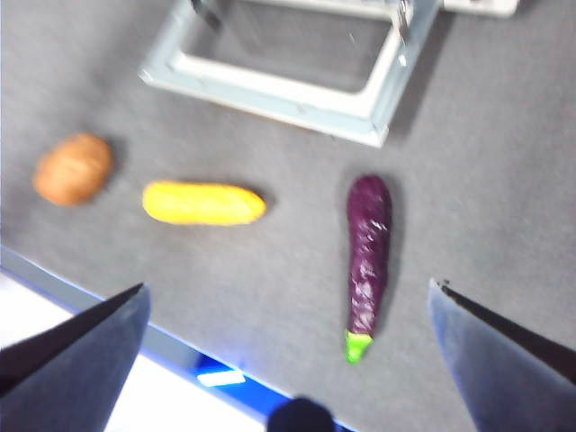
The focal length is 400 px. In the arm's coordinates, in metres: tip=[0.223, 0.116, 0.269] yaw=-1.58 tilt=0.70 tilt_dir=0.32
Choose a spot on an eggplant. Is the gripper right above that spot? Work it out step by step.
Eggplant: at (368, 256)
Going straight down, the gripper lands at: (367, 321)
Offset right in the picture: about 0.007 m
Offset up in the picture: about 0.054 m
Picture right, in the arm's axes = (cos(yaw), sin(yaw)) = (cos(-1.58), sin(-1.58)) = (-0.009, -1.000)
Picture up, in the arm's axes = (-sin(yaw), cos(yaw)) = (1.000, -0.009)
Move = offset right * picture right + offset up * picture up = 0.007 * (-0.009, -1.000) + 0.054 * (1.000, -0.009) = (0.054, -0.007) m
New position = tip + move = (0.223, 0.116) + (0.054, -0.007) = (0.277, 0.109) m
Distance to move = sqrt(0.054^2 + (-0.007)^2) = 0.054 m
Lined up (within 0.02 m)? 0.054 >= 0.02, so no
